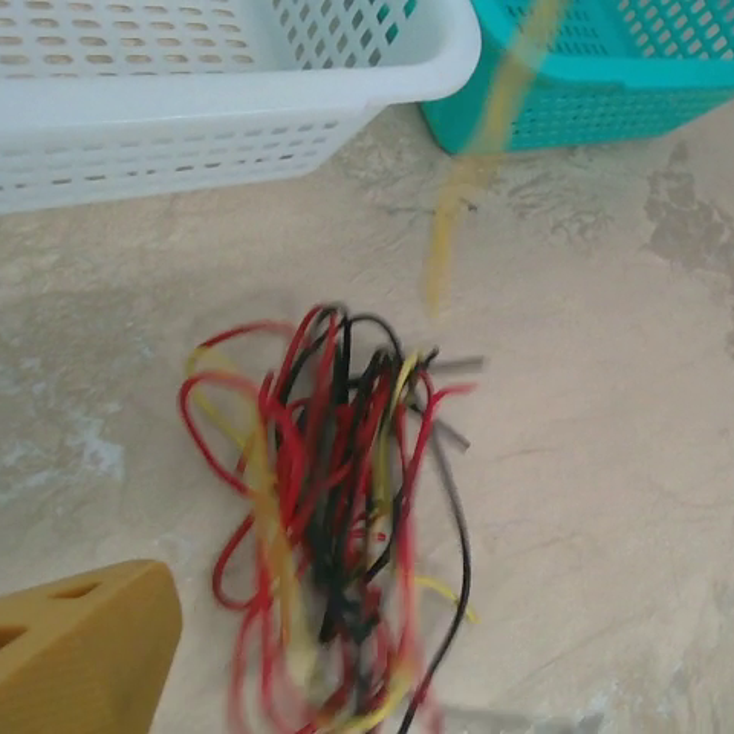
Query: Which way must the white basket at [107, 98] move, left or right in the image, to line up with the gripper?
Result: right
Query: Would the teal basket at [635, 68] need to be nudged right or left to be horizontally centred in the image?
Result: left
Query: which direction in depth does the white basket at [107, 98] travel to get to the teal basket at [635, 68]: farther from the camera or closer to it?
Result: farther
